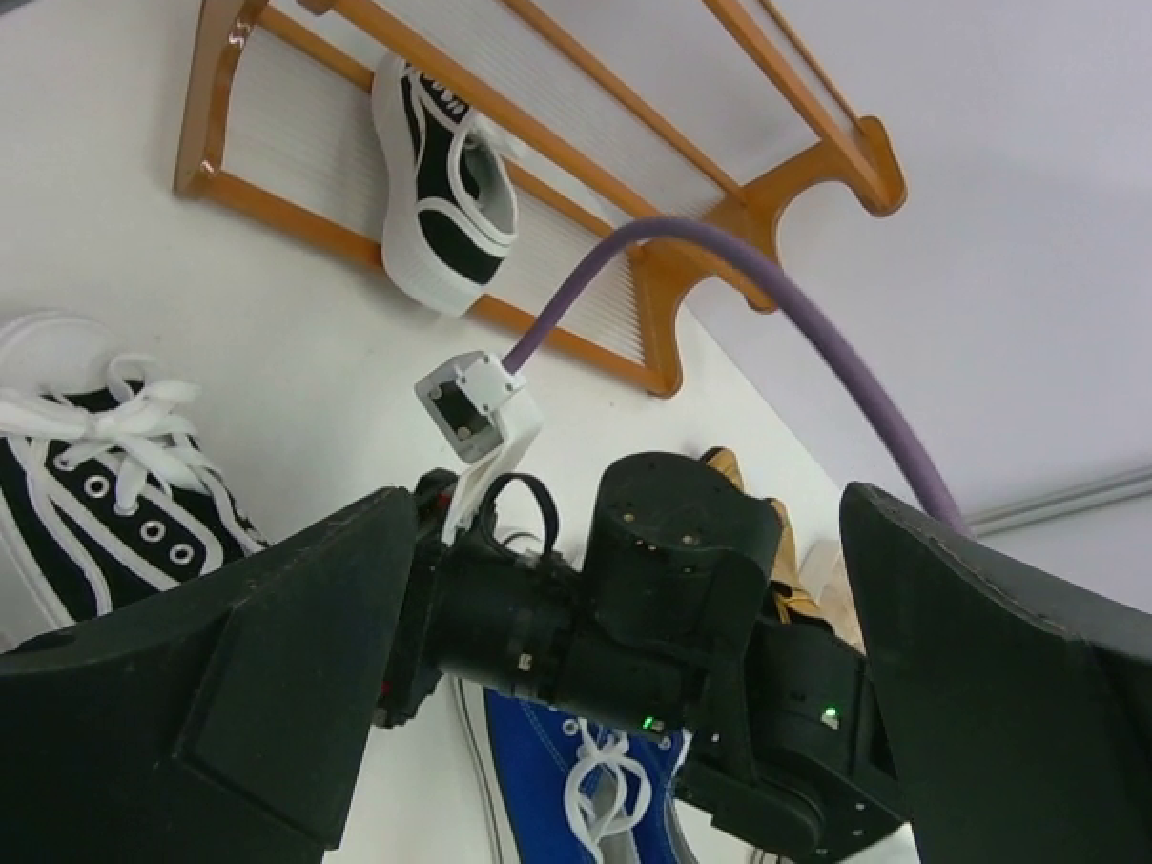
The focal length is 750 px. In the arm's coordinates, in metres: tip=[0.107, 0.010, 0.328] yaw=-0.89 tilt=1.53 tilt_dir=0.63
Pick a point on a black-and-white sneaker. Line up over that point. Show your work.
Black-and-white sneaker: pixel (451, 210)
Where the gripper would land: (53, 731)
Offset right in the picture: about 0.072 m
Offset up in the picture: about 0.325 m
Picture right, in the arm's axes = (cos(yaw), sin(yaw)) = (cos(-0.89), sin(-0.89)) = (0.629, -0.777)
Picture up, in the arm's axes = (-sin(yaw), cos(yaw)) = (0.777, 0.629)
Move = offset right * picture right + offset up * picture up = 0.072 * (0.629, -0.777) + 0.325 * (0.777, 0.629) = (0.298, 0.148) m
Target = tip + move = (0.107, 0.010) + (0.298, 0.148) = (0.405, 0.158) m
Length of the move = sqrt(0.298^2 + 0.148^2) = 0.333 m
Lined up to begin with (within 0.02 m)? 0.333 >= 0.02, so no
